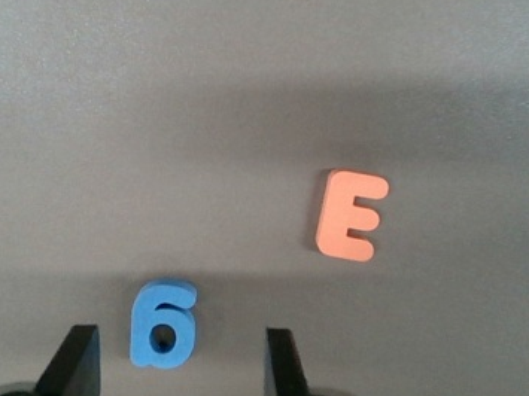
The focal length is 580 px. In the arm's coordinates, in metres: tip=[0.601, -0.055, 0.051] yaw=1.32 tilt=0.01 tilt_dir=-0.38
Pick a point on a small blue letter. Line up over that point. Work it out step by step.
Small blue letter: at (163, 322)
Where the gripper would land: (188, 312)
Offset right in the image ≈ -0.009 m
Offset up in the image ≈ -0.003 m
Image right, in the arm's axes = (cos(yaw), sin(yaw)) = (cos(1.32), sin(1.32)) = (0.248, 0.969)
Image up, in the arm's axes = (-sin(yaw), cos(yaw)) = (-0.969, 0.248)
Move = offset right × image right + offset up × image up = -0.009 × (0.248, 0.969) + (-0.003) × (-0.969, 0.248) = (0.001, -0.009) m
New position = tip + move = (0.601, -0.055) + (0.001, -0.009) = (0.602, -0.064) m
Distance to move = √(0.001² + (-0.009)²) = 0.009 m
Already lined up (within 0.02 m)? 0.009 < 0.02, so yes
